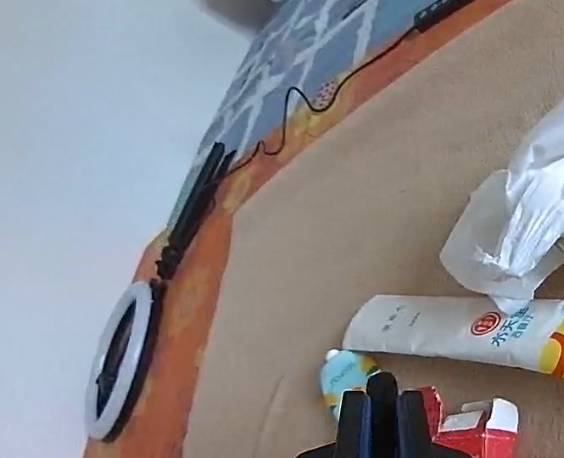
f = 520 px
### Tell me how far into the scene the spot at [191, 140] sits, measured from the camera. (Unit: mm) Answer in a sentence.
As far as I can tell, the spot at [191, 140] is 1175mm from the camera.

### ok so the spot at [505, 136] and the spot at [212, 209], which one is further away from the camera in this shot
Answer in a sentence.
Checking the spot at [505, 136] against the spot at [212, 209], the farther from the camera turns out to be the spot at [212, 209].

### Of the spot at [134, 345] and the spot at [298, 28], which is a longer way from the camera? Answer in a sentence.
Between the spot at [134, 345] and the spot at [298, 28], the more distant from the lens is the spot at [298, 28].

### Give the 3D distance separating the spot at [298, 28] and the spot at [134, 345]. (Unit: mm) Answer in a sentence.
The estimated distance from the spot at [134, 345] to the spot at [298, 28] is 649mm.

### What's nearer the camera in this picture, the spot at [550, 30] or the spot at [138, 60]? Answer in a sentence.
Of the spot at [550, 30] and the spot at [138, 60], the shallower in depth is the spot at [550, 30].

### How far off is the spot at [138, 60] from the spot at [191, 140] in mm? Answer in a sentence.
The segment joining the spot at [191, 140] and the spot at [138, 60] has a length of 235mm.

